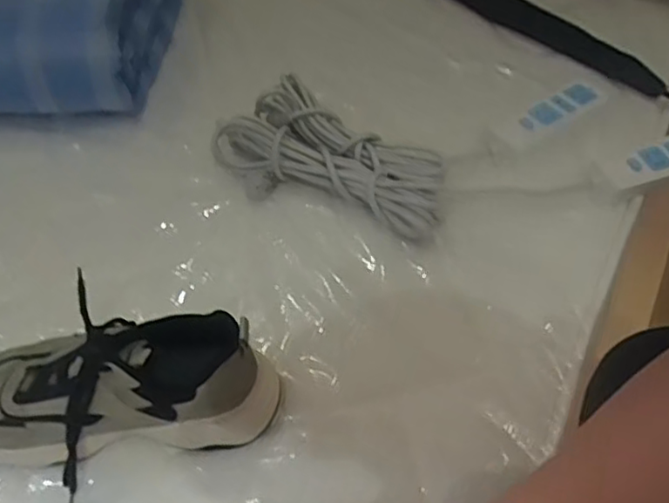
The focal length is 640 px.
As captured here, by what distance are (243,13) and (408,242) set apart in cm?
45.9

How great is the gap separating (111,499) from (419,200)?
39.4 cm

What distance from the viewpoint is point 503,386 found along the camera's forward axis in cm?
59.1

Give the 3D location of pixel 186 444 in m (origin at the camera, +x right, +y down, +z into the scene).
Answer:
(-0.124, 0.162, 0.534)

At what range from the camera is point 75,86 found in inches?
27.82

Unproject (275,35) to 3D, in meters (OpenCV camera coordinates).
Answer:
(-0.083, -0.304, 0.894)

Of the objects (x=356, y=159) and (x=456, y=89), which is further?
(x=456, y=89)

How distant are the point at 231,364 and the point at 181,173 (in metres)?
0.303

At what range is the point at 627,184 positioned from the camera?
70.7 cm

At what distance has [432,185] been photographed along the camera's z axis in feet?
2.235

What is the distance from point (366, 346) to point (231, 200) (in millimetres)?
231

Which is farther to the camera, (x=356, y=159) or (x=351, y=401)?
(x=356, y=159)

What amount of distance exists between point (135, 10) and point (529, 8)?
0.499 meters

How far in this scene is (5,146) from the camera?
739 mm

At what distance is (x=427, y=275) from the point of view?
2.094ft

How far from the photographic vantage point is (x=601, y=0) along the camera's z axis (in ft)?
2.895

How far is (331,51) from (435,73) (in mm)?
148

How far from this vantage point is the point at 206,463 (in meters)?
0.527

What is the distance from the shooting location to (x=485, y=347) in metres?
0.614

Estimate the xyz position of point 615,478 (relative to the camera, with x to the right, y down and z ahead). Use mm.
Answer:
(127, 102, 286)

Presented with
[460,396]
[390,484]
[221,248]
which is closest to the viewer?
[390,484]

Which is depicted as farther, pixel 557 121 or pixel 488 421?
pixel 557 121

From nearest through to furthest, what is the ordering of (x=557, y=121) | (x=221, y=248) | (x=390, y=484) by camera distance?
(x=390, y=484) → (x=221, y=248) → (x=557, y=121)
